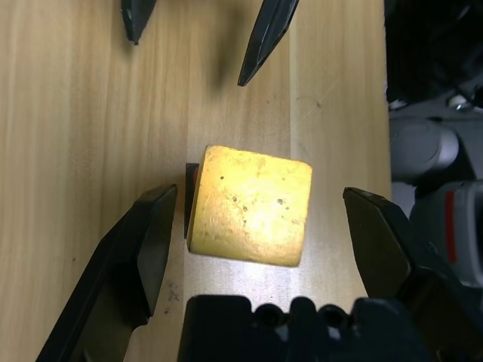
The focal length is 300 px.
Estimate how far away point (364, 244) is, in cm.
10.6
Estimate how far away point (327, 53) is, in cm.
25.2
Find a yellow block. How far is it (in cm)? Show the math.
Location: (250, 204)
Opposite edges: (194, 197), (307, 214)
Size in the image = √((307 - 194)² + (214 - 197)²) = 114 px
Actual size ≈ 3.8 cm
Depth = focal length · actual size / size in the image = 300 · 3.8 / 114 = 10.0 cm
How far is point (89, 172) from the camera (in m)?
0.204
